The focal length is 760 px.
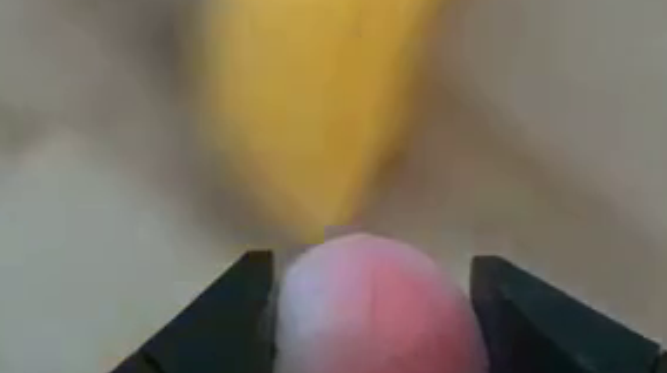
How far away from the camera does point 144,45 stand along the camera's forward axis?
16.0 centimetres

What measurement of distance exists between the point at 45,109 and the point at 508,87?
0.101 m

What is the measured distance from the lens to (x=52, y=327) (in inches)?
7.20

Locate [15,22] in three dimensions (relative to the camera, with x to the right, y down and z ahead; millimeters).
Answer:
(-70, -36, 166)

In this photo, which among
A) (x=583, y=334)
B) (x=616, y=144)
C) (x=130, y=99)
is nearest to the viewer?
(x=583, y=334)

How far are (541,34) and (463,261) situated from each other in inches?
1.85

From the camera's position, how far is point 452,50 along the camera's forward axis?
0.145 meters

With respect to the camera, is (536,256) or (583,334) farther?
(536,256)

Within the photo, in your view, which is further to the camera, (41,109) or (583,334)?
(41,109)

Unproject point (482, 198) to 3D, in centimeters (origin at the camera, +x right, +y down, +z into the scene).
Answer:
(2.9, 0.2, 15.0)

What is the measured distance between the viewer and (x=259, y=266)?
101 millimetres

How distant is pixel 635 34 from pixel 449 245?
53mm

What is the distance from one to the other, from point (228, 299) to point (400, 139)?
0.070m

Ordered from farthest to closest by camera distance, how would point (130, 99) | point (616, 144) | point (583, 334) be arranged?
point (130, 99) > point (616, 144) > point (583, 334)

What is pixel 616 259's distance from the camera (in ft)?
0.483

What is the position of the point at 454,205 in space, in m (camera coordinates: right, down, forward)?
(0.024, 0.004, 0.152)

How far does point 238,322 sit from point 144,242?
0.095m

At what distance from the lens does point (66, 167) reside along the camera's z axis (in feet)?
0.563

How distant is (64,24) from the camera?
16.3 centimetres

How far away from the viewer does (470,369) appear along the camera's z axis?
0.090 m

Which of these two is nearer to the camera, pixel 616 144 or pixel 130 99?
pixel 616 144

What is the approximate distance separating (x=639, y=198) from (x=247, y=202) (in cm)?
7.8

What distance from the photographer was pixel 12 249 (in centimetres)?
18.0
